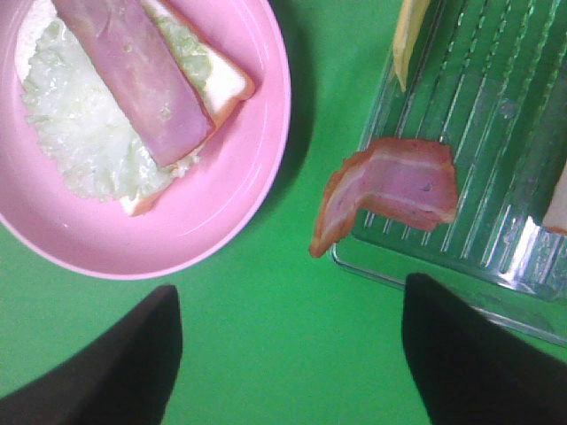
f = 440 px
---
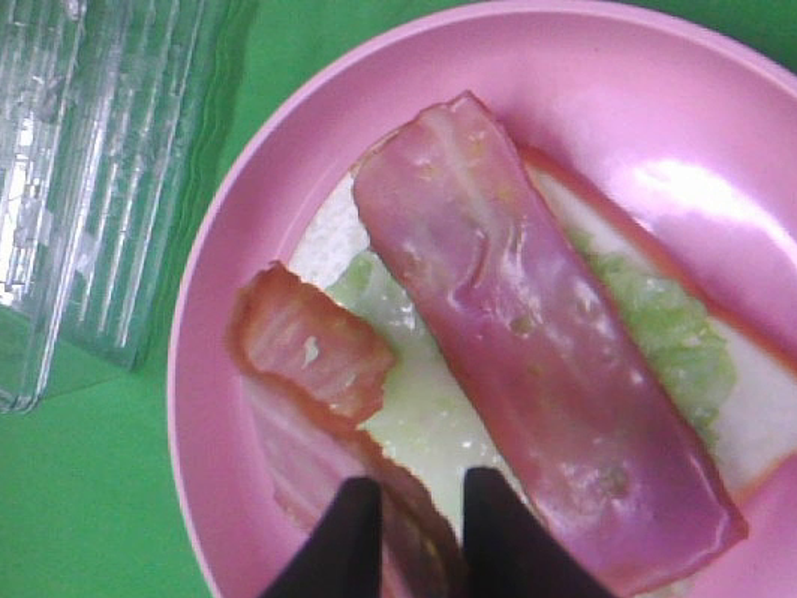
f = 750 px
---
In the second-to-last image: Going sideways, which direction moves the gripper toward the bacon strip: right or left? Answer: left
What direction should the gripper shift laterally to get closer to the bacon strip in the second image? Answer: right
